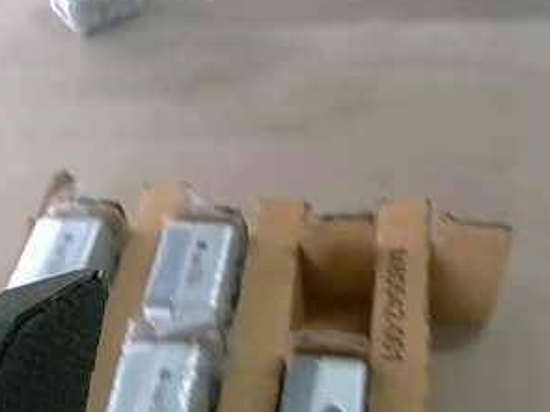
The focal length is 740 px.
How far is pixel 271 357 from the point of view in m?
0.218

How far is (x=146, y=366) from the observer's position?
205mm

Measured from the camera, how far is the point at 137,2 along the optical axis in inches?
15.48

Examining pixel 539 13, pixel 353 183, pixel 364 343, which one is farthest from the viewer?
pixel 539 13

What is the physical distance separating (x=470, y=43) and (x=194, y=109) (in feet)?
0.452

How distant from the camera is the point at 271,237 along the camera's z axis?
0.250 metres

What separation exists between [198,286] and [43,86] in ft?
0.610

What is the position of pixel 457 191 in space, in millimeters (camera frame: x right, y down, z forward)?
(74, -6, 294)

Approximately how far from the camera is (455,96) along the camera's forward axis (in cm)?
33.6

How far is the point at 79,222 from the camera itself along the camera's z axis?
251 millimetres

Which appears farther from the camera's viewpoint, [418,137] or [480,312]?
[418,137]

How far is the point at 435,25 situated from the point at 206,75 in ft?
0.387

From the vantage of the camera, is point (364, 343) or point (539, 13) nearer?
point (364, 343)

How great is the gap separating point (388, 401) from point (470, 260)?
60 millimetres

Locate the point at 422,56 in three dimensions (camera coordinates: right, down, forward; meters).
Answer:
(0.072, -0.072, 0.356)

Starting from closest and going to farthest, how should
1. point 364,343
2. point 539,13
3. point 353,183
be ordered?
point 364,343 < point 353,183 < point 539,13

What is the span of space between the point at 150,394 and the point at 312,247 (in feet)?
0.258

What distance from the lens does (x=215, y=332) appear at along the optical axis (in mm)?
216

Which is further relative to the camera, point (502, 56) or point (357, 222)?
point (502, 56)

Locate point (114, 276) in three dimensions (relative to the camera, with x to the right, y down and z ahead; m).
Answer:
(-0.054, 0.024, 0.249)

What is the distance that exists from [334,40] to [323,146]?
3.04 inches

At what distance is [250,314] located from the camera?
22.8cm

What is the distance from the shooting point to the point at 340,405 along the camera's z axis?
0.193m
